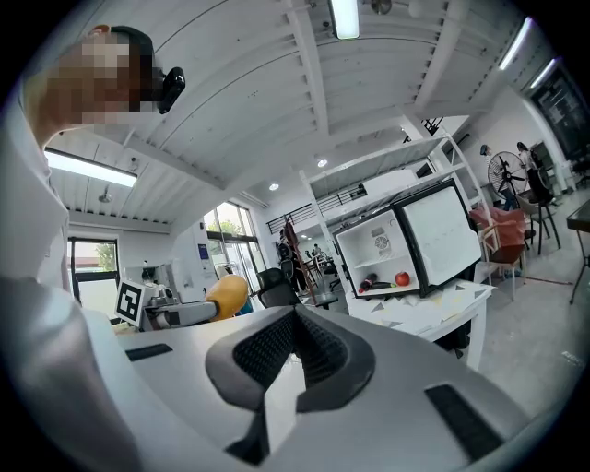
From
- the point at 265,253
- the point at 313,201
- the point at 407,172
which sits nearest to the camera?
the point at 313,201

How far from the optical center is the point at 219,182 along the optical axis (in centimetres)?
213.9

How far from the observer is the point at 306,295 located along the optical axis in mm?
3044

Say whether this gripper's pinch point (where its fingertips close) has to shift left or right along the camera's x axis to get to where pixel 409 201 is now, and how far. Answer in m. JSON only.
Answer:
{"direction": "right", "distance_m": 0.522}

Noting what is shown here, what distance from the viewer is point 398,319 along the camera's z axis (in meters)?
0.468

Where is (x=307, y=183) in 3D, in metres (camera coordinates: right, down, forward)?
(0.116, -0.520, 1.322)

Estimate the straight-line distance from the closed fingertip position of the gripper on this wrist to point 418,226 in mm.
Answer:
689

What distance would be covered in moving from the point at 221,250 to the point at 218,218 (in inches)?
47.89

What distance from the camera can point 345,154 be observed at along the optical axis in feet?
14.387

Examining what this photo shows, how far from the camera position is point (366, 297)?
2.488 ft

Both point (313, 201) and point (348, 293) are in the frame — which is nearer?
point (348, 293)

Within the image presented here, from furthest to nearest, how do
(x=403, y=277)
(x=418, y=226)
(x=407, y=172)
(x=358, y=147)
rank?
(x=358, y=147), (x=407, y=172), (x=403, y=277), (x=418, y=226)

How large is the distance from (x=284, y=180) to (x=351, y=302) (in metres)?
5.726

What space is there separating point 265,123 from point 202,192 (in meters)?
1.686

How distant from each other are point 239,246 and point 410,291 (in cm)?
561.6

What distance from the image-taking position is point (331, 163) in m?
4.594

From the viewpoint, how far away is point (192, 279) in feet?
8.985

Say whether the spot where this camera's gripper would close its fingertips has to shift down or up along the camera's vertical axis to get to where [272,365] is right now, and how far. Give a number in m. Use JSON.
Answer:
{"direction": "down", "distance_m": 0.032}

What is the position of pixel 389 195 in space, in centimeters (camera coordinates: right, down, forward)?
(89.0, -38.7, 115.1)

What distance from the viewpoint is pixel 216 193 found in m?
2.271

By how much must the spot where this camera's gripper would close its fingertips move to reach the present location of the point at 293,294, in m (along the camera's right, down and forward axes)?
(-0.015, 0.543, 1.263)

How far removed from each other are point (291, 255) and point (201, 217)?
2049mm

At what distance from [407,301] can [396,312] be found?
0.089m

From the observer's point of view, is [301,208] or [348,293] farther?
[301,208]

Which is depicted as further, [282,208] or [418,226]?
[282,208]

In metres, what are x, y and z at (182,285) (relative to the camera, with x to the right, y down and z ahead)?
(-2.313, 0.993, 2.292)

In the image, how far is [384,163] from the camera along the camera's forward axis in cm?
140.0
